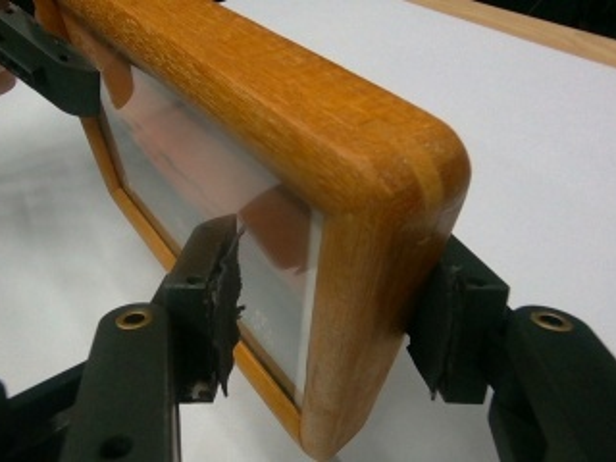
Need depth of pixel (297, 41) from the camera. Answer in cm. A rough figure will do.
approx. 41cm
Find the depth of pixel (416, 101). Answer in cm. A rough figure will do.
approx. 32cm
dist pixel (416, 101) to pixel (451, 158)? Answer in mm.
approx. 272mm
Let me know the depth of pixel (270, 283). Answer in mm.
approx. 97mm
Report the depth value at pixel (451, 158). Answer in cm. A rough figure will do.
approx. 7cm
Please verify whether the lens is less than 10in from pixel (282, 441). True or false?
true
